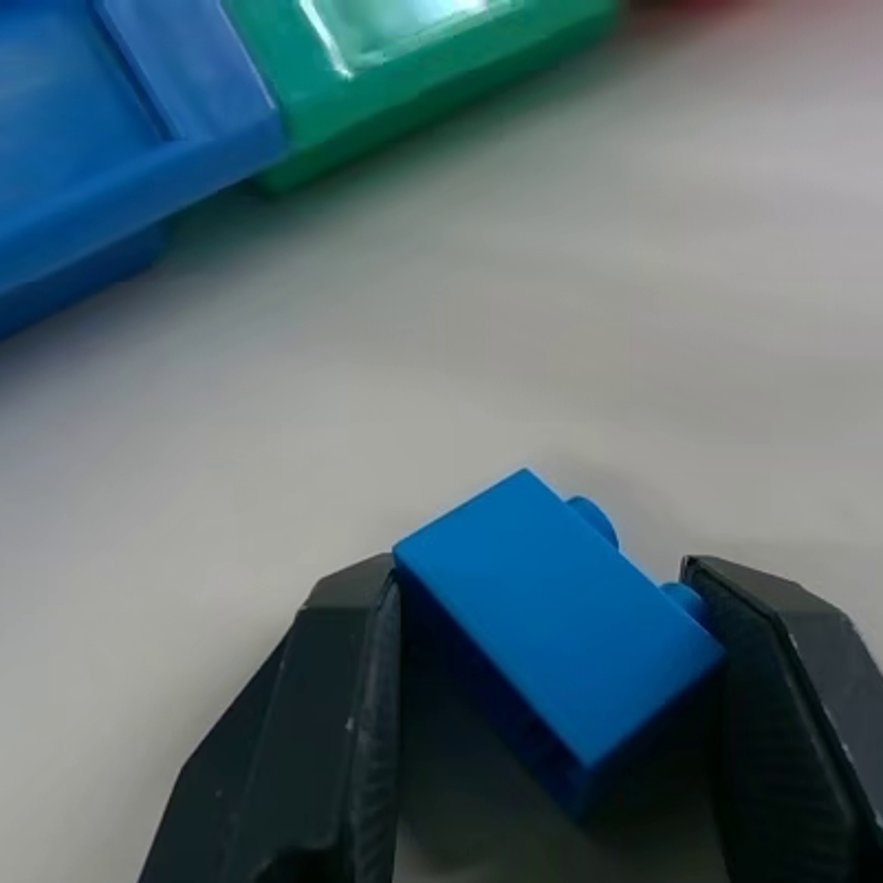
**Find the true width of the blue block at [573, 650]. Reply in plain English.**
The width of the blue block at [573, 650] is 0.021m.

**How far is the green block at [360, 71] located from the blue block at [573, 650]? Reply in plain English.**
The estimated distance from the blue block at [573, 650] to the green block at [360, 71] is 0.102m.

